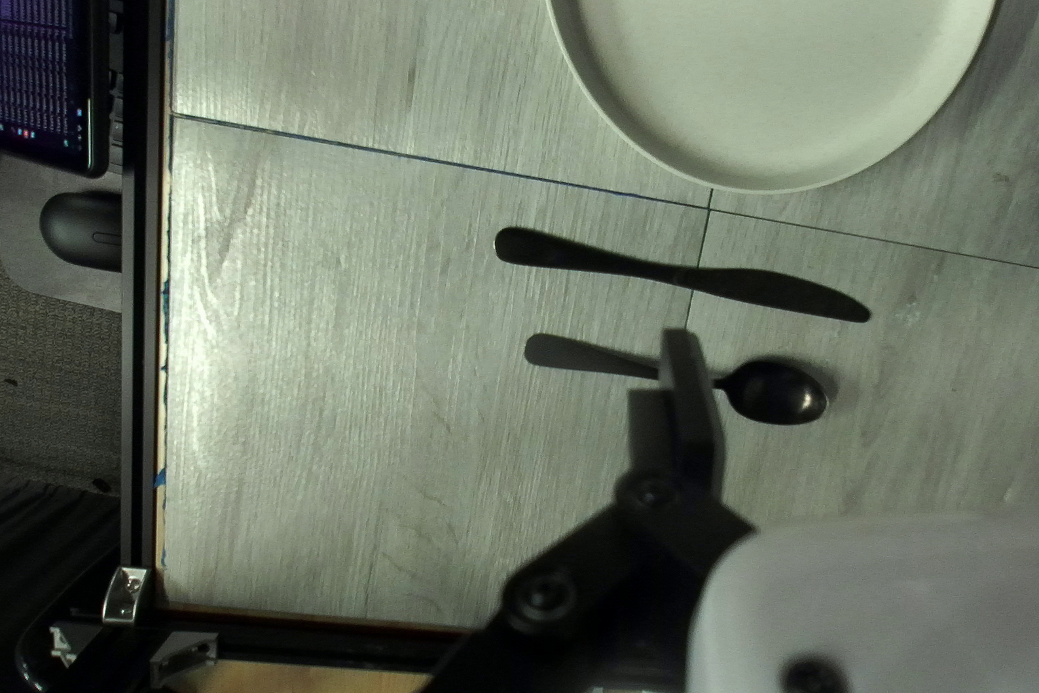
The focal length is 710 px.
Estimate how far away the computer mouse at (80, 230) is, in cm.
82.8
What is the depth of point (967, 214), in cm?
44.2
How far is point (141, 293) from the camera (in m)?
0.406
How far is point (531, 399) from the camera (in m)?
0.445
